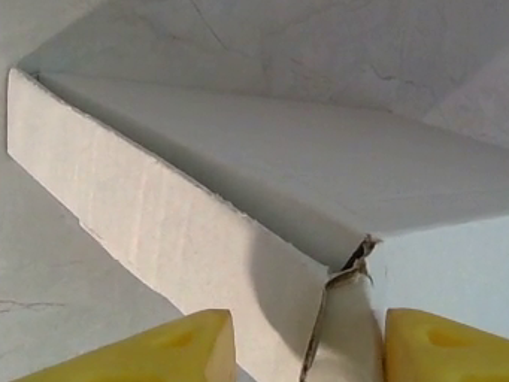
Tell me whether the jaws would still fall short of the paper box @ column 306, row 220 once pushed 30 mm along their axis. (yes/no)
No
